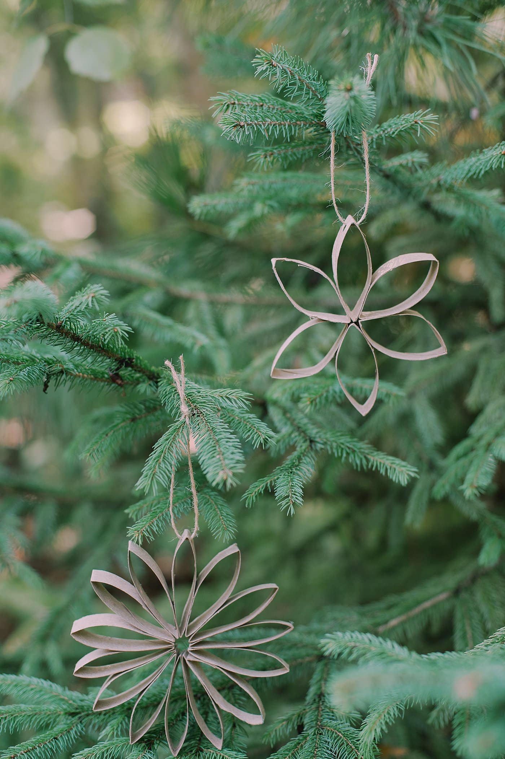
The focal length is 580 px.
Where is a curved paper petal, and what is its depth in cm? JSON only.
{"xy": [192, 590], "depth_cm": 32.8}
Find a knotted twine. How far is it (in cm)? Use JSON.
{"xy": [186, 417], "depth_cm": 31.7}
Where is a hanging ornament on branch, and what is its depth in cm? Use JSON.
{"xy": [358, 308], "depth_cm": 34.4}
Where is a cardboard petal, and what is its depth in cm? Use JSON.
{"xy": [335, 265], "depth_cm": 34.6}
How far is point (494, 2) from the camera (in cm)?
43.9
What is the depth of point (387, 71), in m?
0.453
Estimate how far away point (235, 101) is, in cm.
30.6
